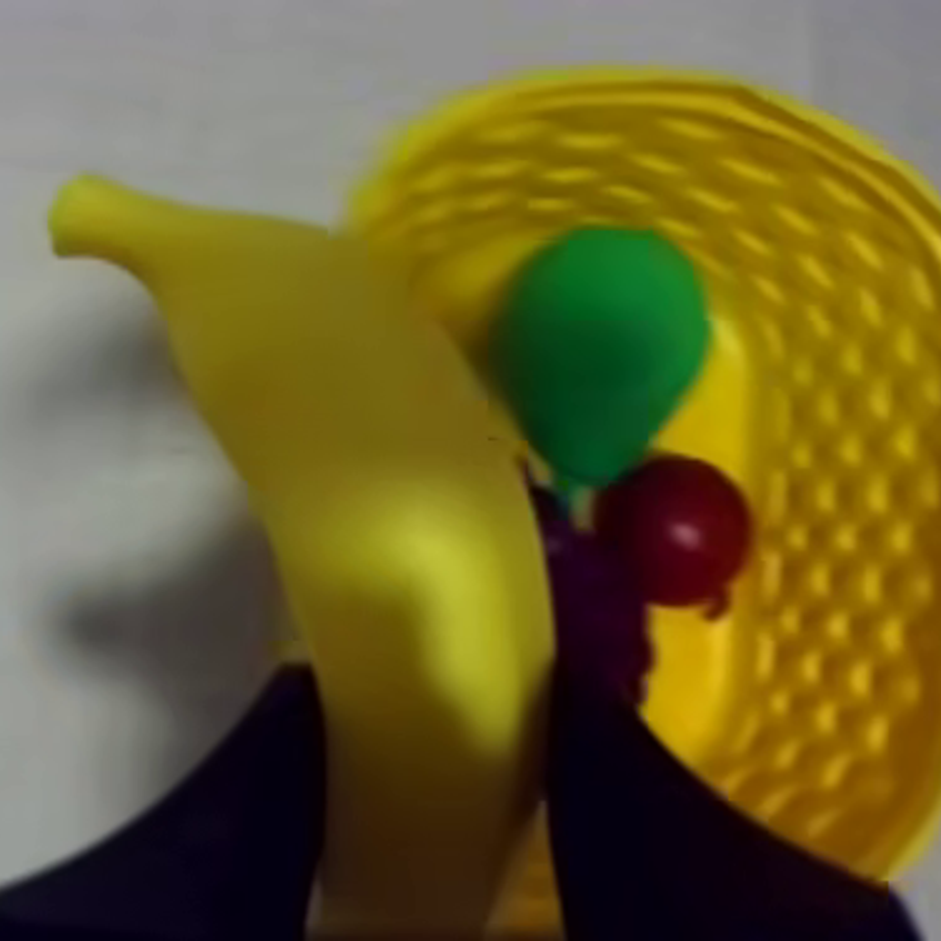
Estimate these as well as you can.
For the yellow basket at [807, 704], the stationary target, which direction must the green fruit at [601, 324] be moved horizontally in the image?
Right.
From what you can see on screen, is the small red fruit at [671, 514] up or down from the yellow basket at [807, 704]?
Up.
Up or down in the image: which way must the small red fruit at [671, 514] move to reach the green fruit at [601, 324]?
Up.
